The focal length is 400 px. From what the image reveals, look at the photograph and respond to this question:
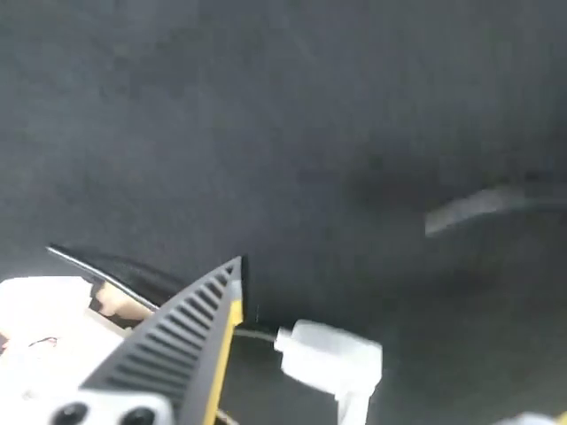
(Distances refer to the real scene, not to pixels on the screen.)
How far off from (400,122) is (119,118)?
10.8cm

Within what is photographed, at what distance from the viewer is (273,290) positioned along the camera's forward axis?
207 mm

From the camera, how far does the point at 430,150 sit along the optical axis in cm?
14.6

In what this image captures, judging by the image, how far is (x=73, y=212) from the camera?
7.84 inches

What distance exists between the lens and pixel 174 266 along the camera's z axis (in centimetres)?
20.9

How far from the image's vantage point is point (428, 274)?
182mm

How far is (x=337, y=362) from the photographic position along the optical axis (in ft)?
0.72

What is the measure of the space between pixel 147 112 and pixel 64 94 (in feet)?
0.11

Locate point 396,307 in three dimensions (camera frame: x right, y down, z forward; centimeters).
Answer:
(6.0, 4.9, 19.8)

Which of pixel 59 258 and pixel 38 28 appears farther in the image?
pixel 59 258

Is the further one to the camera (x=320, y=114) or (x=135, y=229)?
(x=135, y=229)

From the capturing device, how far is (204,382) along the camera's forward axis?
8.2cm

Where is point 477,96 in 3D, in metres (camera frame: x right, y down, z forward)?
(0.066, -0.036, 0.132)

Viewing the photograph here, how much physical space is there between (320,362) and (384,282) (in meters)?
0.07

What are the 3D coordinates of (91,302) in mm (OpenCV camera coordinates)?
(-107, 56, 238)

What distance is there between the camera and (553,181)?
0.475 ft

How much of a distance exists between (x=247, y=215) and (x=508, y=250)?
0.359 feet

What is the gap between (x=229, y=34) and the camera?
13.5 cm

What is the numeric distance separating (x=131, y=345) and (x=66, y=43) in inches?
4.57

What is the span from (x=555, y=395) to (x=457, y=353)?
0.07 m

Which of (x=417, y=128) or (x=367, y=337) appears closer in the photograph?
(x=417, y=128)
